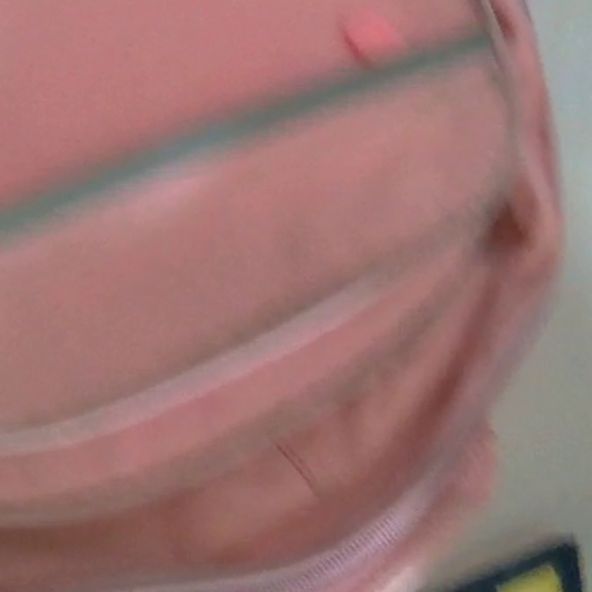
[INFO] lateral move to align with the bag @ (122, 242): 3.3 centimeters left
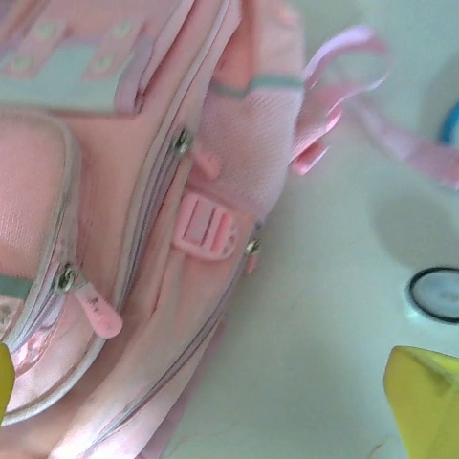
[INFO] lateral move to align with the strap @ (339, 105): 11.3 centimeters right
